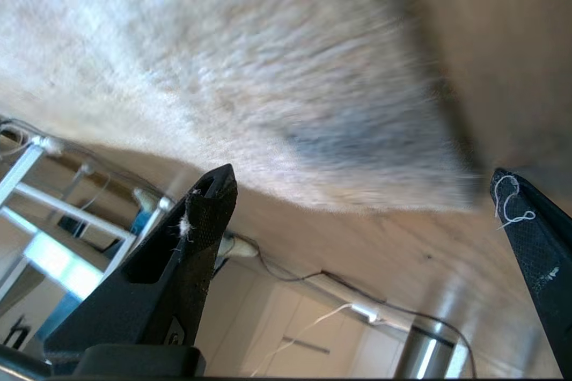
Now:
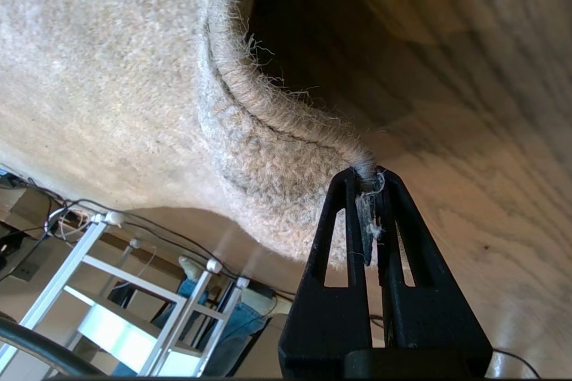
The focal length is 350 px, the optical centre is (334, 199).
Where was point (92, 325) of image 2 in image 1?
[37, 253]
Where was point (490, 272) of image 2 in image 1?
[432, 274]
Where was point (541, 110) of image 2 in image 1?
[501, 157]
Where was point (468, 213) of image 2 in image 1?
[409, 228]
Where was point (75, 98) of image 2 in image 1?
out of view
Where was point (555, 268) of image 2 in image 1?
[496, 287]
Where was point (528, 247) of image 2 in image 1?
[471, 266]
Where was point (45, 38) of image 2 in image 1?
out of view
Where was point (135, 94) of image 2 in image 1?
out of view
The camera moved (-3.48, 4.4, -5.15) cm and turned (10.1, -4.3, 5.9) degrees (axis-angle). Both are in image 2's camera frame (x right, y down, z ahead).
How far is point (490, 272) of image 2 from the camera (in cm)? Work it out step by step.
Match in image 1: (432, 274)
Lens distortion: small
Corrected for the turn = (432, 274) rotated by (-10.1, 4.3, -5.9) degrees = (478, 332)
Disparity in y = 332 - 272 = 60 px
Pixels from centre = 332 - 199 = 133 px
Depth = (focal length · move down - pixels from centre · move ahead) / disparity = (350 · 4.4 - 133 · (-5.15)) / 60 = (1540 - (-684.95)) / 60 = 2224.95 / 60 = 37.1 cm
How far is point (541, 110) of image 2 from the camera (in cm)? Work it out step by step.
Match in image 1: (501, 157)
Lens distortion: small
Corrected for the turn = (501, 157) rotated by (-10.1, 4.3, -5.9) degrees = (530, 200)
Disparity in y = 200 - 110 = 90 px
Pixels from centre = 200 - 199 = 1 px
Depth = (focal length · move down - pixels from centre · move ahead) / disparity = (350 · 4.4 - 1 · (-5.15)) / 90 = (1540 - (-5.15)) / 90 = 1545.15 / 90 = 17.2 cm
